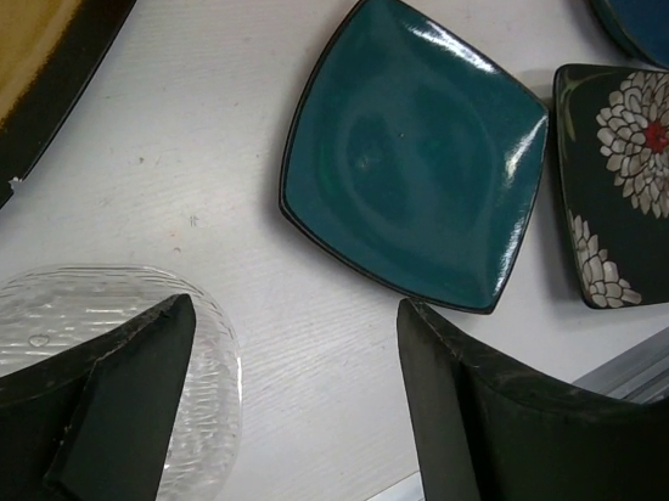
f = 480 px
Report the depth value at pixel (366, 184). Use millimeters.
I'd say 307 millimeters.
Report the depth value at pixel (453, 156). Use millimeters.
I'd say 337 millimeters.
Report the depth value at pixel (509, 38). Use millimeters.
I'd say 388 millimeters.
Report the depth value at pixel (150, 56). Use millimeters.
I'd say 275 millimeters.
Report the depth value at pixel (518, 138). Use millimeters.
I'd say 354 millimeters.
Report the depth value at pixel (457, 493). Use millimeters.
I'd say 87 millimeters.
